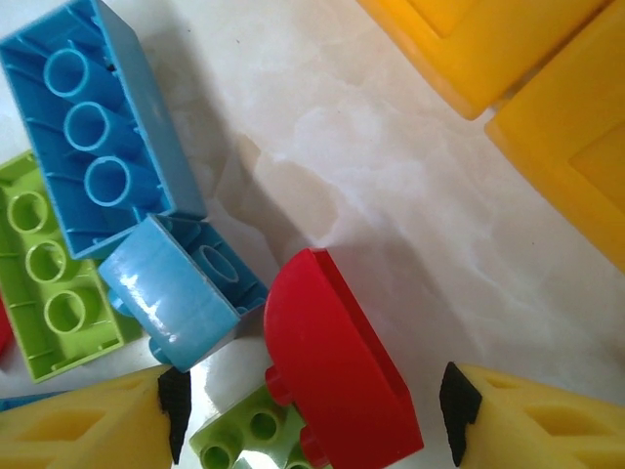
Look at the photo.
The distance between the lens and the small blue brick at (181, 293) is 8.6 cm.
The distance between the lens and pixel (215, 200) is 11.8 cm.
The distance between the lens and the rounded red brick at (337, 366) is 8.0 cm.
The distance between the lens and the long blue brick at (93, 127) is 10.3 cm.
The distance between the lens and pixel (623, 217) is 7.0 cm.
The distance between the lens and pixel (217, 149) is 11.8 cm.
